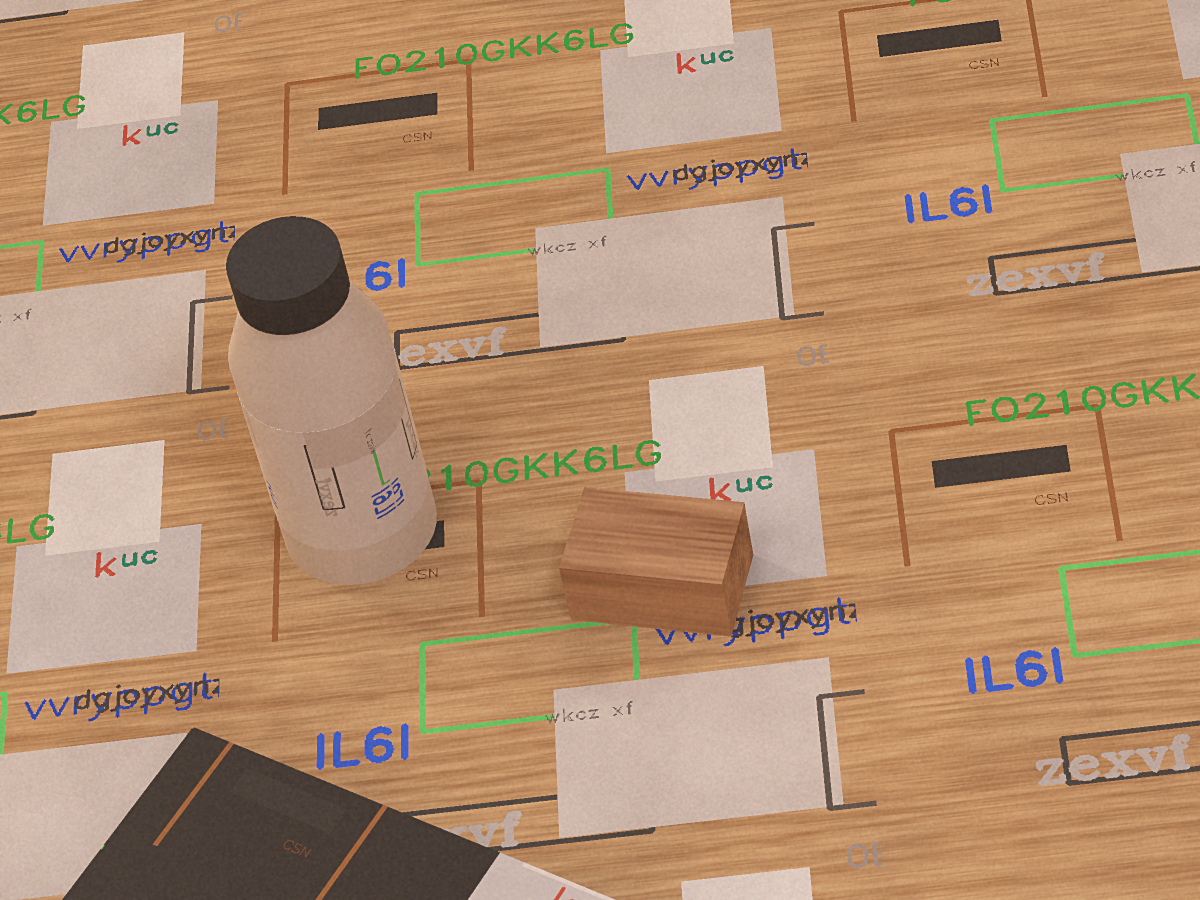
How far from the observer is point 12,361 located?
1.124m

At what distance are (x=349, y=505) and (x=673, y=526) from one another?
0.087 meters

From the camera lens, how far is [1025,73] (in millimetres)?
1144

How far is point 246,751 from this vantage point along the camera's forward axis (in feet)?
3.247

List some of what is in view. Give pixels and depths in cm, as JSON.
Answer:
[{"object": "bottle", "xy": [326, 406], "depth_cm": 99.5}]

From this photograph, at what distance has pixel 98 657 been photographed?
1.045m

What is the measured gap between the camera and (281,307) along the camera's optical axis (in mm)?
976

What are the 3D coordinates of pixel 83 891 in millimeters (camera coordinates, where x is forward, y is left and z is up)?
(967, 131, -112)

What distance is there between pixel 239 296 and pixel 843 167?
0.741 feet

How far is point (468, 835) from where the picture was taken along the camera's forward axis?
0.989 meters

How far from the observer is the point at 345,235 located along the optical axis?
1.139 m

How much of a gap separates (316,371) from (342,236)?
0.156 m

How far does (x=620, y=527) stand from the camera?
3.348 ft

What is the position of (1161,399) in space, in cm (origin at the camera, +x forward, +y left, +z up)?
(105.3, -15.5, 1.4)

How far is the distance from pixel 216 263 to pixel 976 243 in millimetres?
226

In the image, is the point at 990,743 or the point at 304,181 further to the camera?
the point at 304,181

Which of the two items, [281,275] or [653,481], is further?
[653,481]

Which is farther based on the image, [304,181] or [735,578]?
[304,181]
